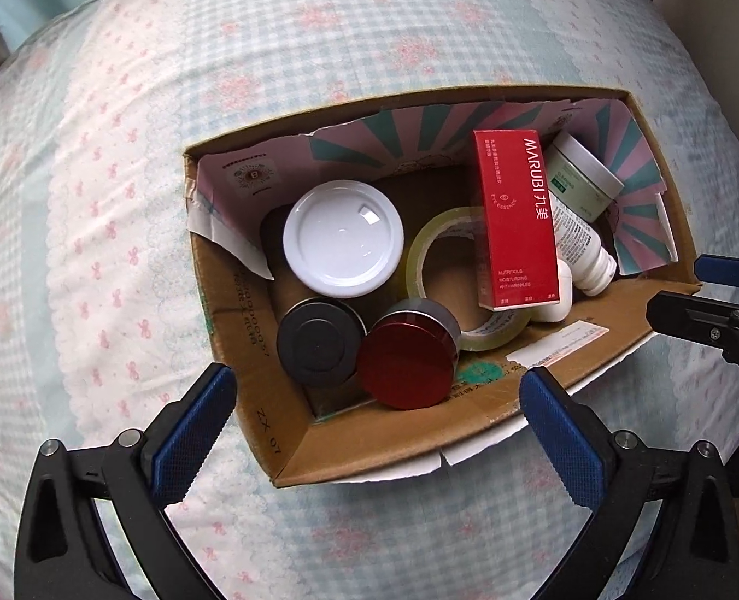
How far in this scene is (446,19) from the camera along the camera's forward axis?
0.844ft

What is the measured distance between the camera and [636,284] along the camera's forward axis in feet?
0.712

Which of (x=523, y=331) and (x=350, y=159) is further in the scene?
(x=523, y=331)

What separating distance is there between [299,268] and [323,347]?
46mm

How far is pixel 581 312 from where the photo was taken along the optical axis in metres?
0.218

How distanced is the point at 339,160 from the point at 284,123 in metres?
0.050

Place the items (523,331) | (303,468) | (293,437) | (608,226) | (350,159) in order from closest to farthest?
(303,468)
(293,437)
(350,159)
(523,331)
(608,226)

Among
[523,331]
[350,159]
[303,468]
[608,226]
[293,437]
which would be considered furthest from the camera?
[608,226]

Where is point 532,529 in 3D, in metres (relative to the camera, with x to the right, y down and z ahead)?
(0.148, 0.221, 0.235)

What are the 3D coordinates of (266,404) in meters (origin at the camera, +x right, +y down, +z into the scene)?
(-0.052, 0.053, 0.160)

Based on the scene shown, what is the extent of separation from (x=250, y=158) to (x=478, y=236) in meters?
0.145

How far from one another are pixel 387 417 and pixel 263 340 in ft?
0.274

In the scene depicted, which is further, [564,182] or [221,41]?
[221,41]

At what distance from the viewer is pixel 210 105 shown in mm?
239

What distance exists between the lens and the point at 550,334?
20.6 centimetres

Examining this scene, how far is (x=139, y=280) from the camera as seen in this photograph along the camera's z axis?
22.8 centimetres

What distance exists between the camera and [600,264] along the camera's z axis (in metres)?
0.210

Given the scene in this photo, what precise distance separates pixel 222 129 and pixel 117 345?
0.667 ft

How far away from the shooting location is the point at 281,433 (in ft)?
0.530

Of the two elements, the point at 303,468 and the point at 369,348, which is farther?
the point at 369,348

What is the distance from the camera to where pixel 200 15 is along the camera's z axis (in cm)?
24.1

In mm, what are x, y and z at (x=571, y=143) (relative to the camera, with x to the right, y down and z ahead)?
(147, -111, 193)

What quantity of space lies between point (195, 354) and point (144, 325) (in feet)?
0.171
